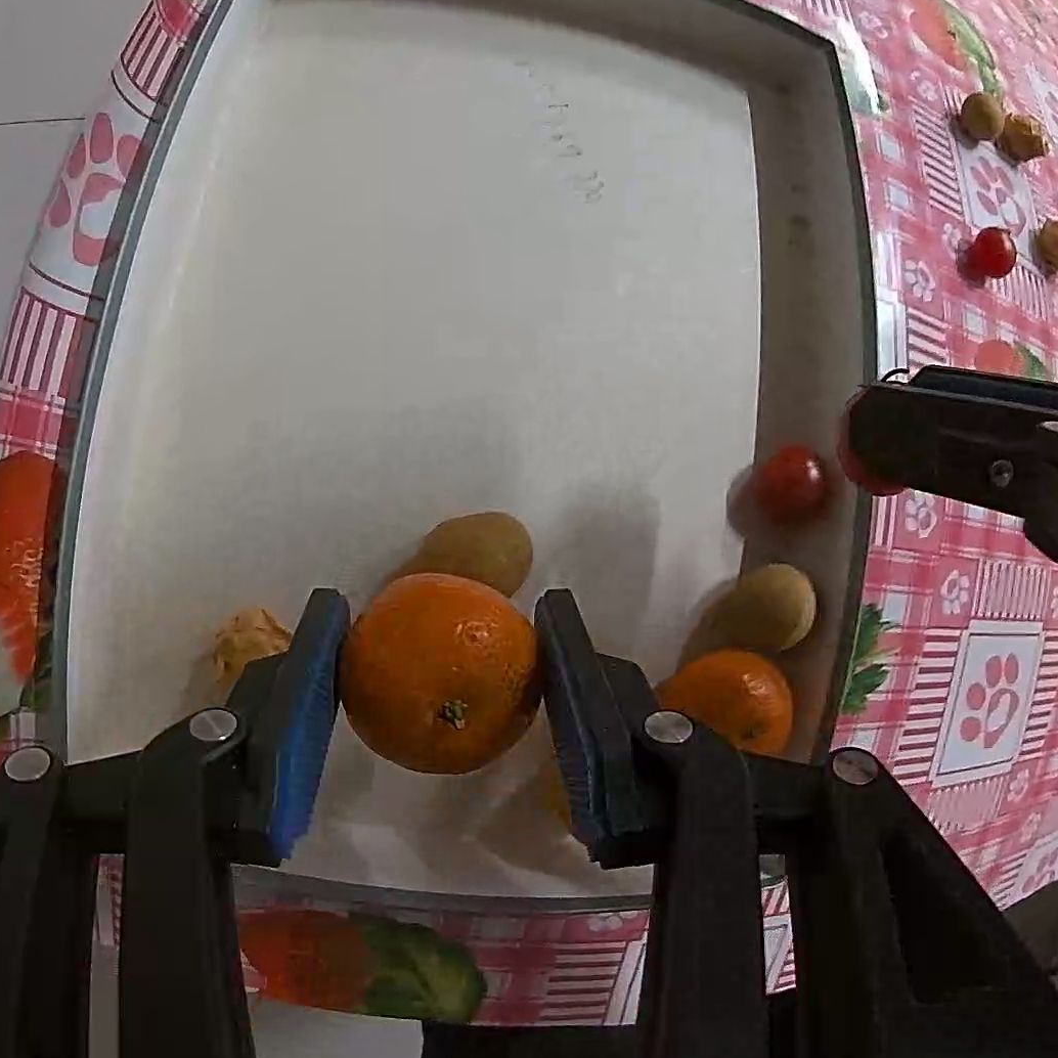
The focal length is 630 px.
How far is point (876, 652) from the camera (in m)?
0.179
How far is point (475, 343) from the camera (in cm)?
17.7
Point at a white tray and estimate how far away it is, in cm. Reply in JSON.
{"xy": [809, 176], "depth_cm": 18.7}
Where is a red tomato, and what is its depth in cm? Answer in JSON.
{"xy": [793, 483], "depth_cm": 16.6}
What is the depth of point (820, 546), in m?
0.164
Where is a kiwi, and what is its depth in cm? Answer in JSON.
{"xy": [483, 553], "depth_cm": 15.8}
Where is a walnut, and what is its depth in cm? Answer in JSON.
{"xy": [253, 635], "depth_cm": 14.5}
